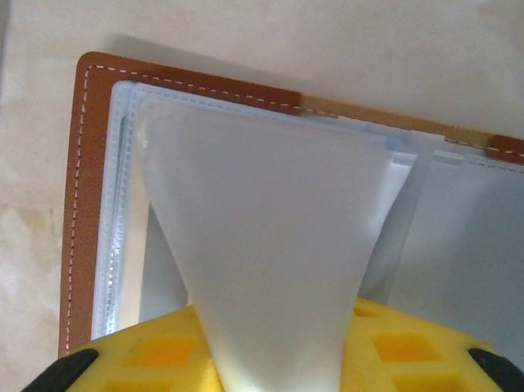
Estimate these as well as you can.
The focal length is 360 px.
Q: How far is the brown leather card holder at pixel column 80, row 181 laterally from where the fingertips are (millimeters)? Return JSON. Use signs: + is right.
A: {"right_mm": -55}
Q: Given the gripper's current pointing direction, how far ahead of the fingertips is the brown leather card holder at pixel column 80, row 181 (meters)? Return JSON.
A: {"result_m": 0.018}
